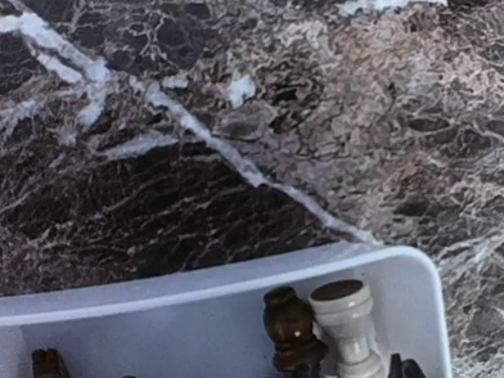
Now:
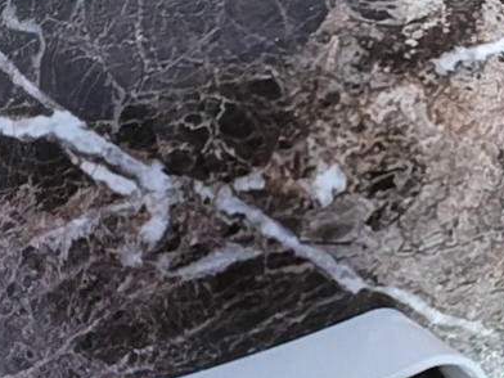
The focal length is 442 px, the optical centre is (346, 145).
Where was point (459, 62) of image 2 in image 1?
[359, 9]
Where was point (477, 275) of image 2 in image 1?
[367, 187]
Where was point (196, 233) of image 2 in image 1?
[125, 119]
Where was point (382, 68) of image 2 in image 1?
[294, 6]
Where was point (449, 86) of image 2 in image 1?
[349, 26]
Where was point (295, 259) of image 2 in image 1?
[205, 149]
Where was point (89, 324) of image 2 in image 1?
[19, 197]
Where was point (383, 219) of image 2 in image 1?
[284, 124]
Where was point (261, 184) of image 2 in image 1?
[185, 84]
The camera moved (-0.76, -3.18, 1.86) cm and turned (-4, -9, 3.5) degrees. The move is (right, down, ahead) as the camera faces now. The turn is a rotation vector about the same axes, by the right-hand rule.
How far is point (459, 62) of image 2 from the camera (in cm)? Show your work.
Match in image 1: (359, 9)
Lens distortion: small
Without the rotation = (359, 9) rotated by (4, 9, -3.5) degrees = (421, -31)
Parallax in y = -31 - 62 = -93 px
Pixels from centre = -31 - 145 = -176 px
Depth = (focal length × move down - pixels from centre × move ahead) / parallax = (442 × (-3.18) - (-176) × 1.86) / (-93) = (-1405.56 - (-327.36)) / (-93) = -1078.2 / (-93) = 11.6 cm
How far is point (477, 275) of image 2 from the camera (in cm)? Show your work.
Match in image 1: (367, 187)
Lens distortion: too large to triangulate
Depth ≈ 10.9 cm
